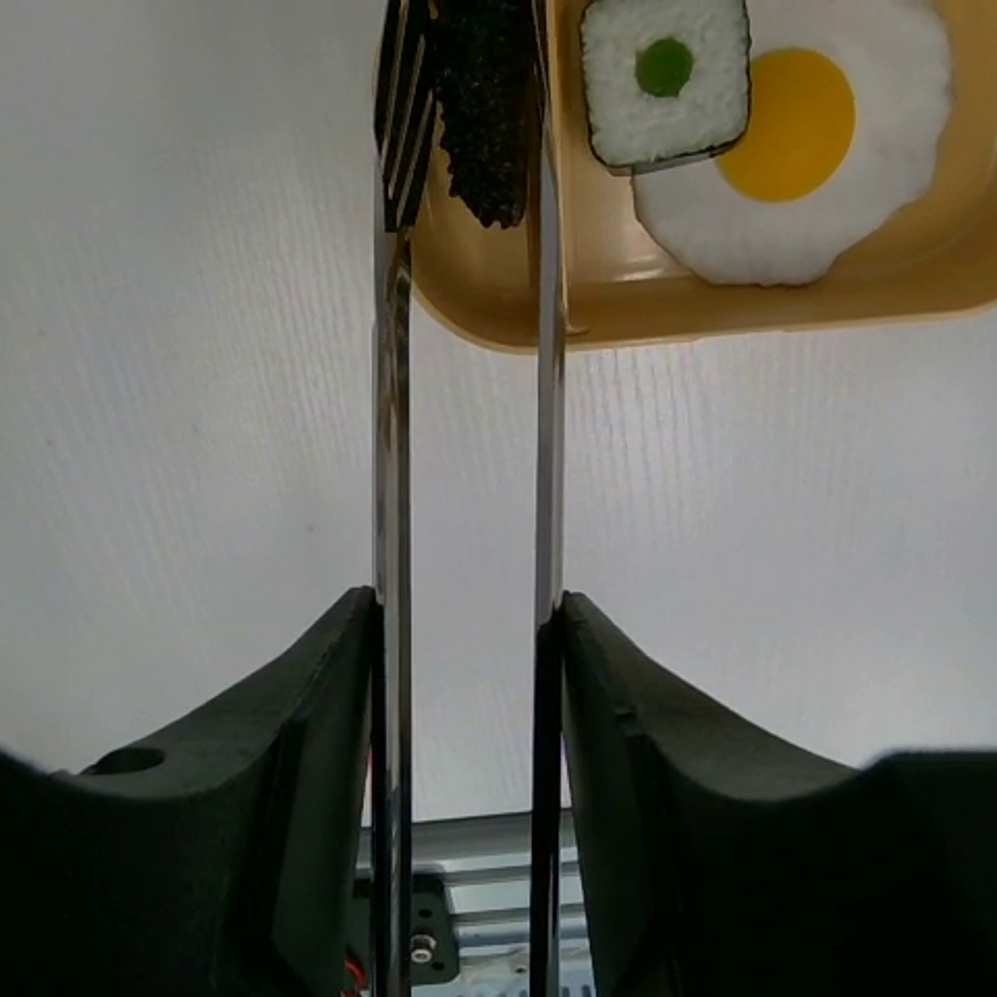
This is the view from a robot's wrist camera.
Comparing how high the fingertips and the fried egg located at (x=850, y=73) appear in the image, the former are lower.
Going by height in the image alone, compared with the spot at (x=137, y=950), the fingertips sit higher.
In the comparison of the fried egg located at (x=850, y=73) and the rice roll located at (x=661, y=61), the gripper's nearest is the rice roll.
